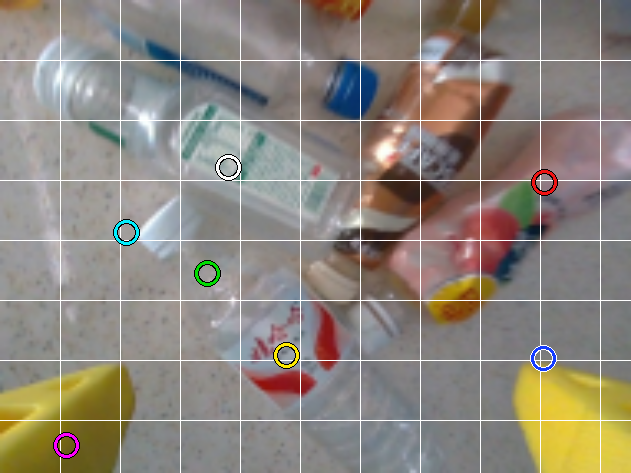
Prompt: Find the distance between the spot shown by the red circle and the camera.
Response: 22.1 cm.

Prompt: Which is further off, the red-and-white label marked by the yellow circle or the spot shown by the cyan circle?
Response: The spot shown by the cyan circle.

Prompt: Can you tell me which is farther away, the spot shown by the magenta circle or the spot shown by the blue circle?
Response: The spot shown by the blue circle.

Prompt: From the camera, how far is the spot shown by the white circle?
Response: 17.7 cm.

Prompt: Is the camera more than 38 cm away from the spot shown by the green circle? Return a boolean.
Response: False

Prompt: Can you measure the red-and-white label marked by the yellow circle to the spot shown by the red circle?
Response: 17.5 cm.

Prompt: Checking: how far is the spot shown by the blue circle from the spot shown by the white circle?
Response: 29.3 cm.

